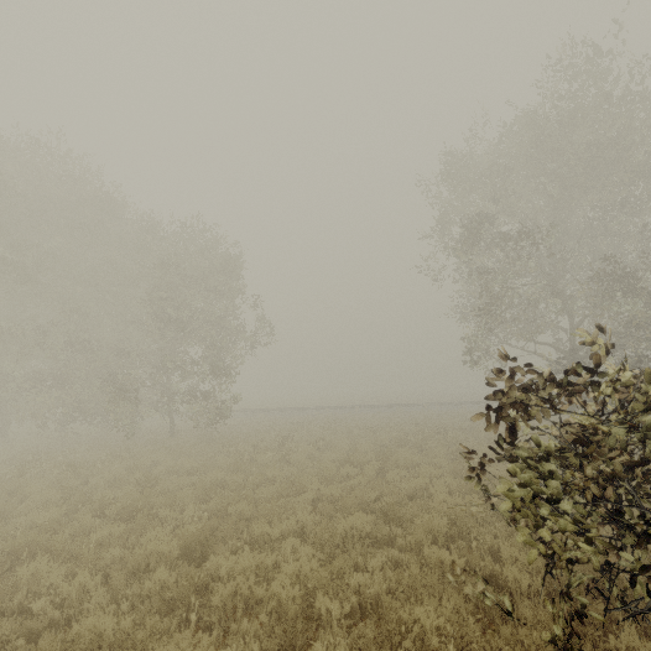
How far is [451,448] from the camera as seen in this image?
16027 mm

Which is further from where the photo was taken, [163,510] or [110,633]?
[163,510]

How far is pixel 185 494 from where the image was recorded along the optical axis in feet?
34.2

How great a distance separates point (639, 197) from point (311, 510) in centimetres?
1881

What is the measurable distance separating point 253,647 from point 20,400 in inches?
1010

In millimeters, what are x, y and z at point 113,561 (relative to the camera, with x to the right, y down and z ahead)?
(-3780, 4235, 7378)

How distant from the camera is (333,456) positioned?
15.1 meters

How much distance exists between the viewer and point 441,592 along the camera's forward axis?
5.60 metres

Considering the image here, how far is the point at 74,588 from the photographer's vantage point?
5.90 m

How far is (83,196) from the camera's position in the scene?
2129 centimetres

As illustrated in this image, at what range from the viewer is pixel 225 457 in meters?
16.1

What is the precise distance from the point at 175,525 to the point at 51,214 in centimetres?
1893

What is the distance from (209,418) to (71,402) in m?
6.92

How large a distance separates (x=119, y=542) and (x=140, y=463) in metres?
6.92

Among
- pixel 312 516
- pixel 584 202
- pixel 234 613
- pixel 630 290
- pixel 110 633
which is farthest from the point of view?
pixel 584 202

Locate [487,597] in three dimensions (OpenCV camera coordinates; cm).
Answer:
(206, 344, 496)

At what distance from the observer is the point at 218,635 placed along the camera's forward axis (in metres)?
4.93

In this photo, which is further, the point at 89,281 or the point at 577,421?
the point at 89,281

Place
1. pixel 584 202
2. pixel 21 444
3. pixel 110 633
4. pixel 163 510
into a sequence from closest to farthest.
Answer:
pixel 110 633 < pixel 163 510 < pixel 584 202 < pixel 21 444

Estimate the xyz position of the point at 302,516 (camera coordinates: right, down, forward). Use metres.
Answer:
(-0.45, 4.05, 8.48)

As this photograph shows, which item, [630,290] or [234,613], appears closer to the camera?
[234,613]

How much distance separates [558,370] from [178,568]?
59.1ft

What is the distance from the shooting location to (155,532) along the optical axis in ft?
25.8
